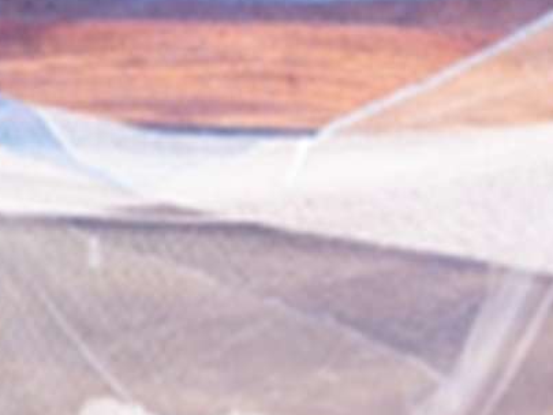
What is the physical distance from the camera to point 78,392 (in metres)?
1.65

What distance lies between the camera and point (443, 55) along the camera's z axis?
161 cm

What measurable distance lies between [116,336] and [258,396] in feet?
0.58

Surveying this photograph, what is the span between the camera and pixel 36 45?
5.28 ft

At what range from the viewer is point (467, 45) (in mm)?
1607

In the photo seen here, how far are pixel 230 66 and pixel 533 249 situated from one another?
0.37 m

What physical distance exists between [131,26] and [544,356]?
56cm

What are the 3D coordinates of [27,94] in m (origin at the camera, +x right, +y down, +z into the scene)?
(-0.26, -0.12, 1.61)

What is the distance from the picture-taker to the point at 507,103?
159cm

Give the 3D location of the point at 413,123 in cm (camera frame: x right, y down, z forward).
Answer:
(14, -9, 159)

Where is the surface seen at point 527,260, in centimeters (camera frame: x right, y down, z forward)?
(26, 5, 162)

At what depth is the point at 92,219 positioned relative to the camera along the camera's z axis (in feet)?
5.28

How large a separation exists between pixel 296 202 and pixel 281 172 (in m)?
0.03

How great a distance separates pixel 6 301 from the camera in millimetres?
1640

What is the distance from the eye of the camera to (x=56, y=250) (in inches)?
64.0

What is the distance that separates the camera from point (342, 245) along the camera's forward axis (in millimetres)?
1627

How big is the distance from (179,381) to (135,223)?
0.61ft

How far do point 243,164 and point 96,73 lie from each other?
19 centimetres
